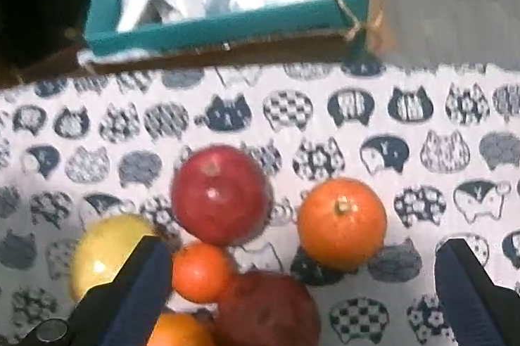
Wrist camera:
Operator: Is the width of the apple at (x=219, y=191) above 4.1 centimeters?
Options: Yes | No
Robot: Yes
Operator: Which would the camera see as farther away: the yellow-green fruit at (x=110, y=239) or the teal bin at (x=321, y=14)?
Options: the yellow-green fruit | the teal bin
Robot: the teal bin
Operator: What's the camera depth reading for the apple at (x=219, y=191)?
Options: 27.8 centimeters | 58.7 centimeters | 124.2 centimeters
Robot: 27.8 centimeters
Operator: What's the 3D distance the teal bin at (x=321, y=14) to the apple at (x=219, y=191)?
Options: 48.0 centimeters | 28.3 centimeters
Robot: 28.3 centimeters
